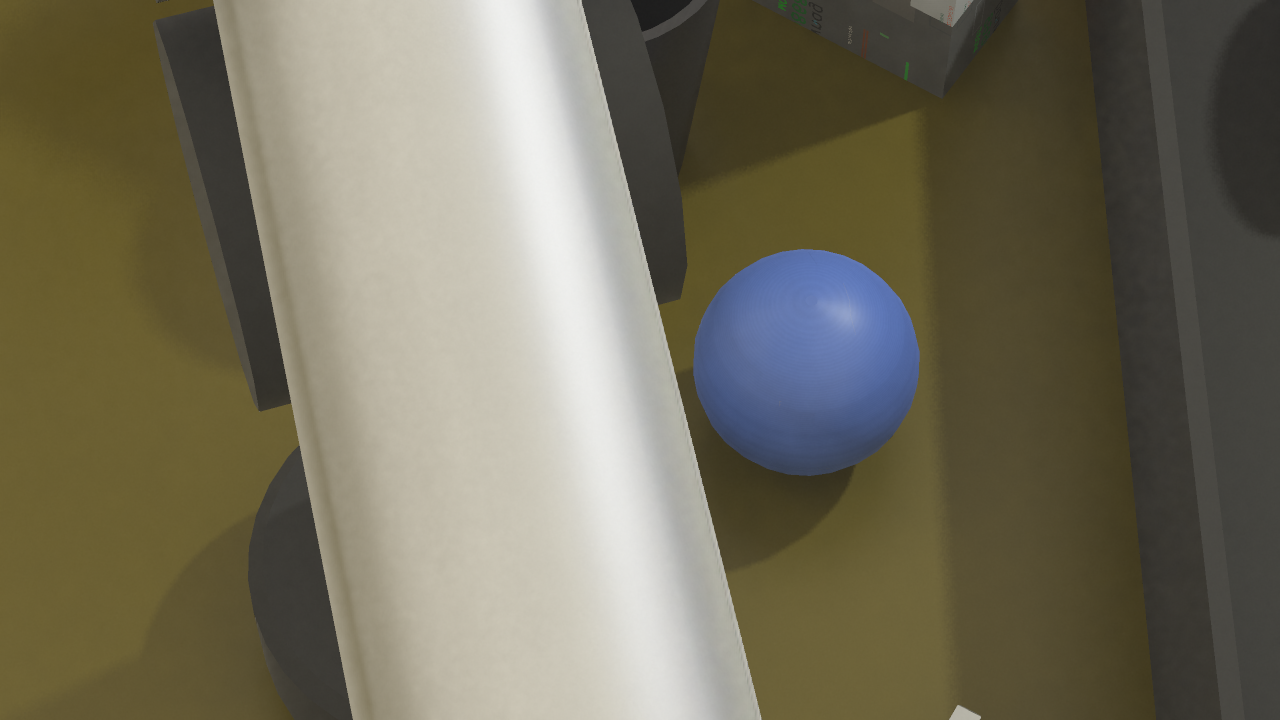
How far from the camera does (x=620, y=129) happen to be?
21.31 inches

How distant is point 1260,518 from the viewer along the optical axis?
0.747 meters

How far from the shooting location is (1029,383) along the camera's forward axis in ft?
2.533

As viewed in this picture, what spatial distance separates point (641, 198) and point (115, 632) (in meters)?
0.249

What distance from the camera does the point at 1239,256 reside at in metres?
0.790

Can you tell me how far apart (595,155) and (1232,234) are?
368mm

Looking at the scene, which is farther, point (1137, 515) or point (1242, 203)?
point (1242, 203)

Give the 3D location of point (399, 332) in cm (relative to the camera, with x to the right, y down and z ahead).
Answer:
(-3.6, -0.4, 44.1)

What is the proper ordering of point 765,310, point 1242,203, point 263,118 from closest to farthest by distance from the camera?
1. point 263,118
2. point 765,310
3. point 1242,203

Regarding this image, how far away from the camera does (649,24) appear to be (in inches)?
31.39

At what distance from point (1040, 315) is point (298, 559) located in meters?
0.212

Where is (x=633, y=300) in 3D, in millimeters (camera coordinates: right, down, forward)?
(-1, -9, 455)

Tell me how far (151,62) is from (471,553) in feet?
1.420

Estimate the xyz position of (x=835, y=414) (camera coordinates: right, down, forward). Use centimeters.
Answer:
(4.7, 1.3, 71.7)

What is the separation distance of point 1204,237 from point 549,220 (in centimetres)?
38.1

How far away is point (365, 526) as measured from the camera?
1.434 ft

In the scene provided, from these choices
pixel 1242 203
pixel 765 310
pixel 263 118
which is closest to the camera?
pixel 263 118

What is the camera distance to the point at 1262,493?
0.751m

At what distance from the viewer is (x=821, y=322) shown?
71.5 centimetres

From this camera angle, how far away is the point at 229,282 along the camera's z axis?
53.6 centimetres

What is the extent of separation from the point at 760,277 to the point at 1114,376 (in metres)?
0.108

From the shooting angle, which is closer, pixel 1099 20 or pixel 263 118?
pixel 263 118

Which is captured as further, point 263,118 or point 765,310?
point 765,310
